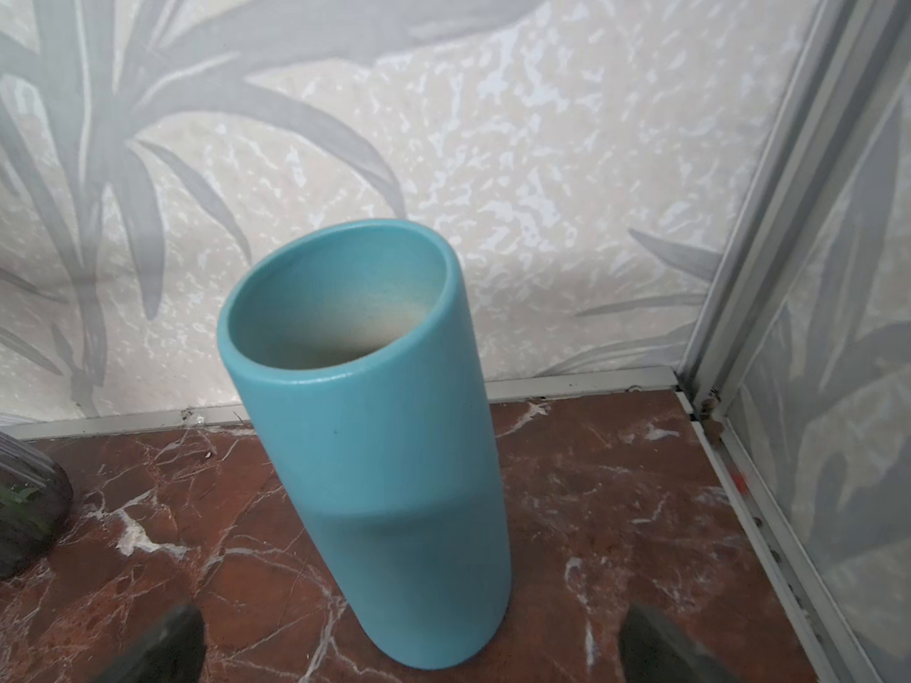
Q1. How far sideways must you move the gripper to be aligned with the blue vase at (345, 326)?
A1. left: 2.2 centimeters

Q2. How far is the blue vase at (345, 326) from the tool's pointing line, up or down, in the wrist camera image?
A2. up: 3.1 centimeters

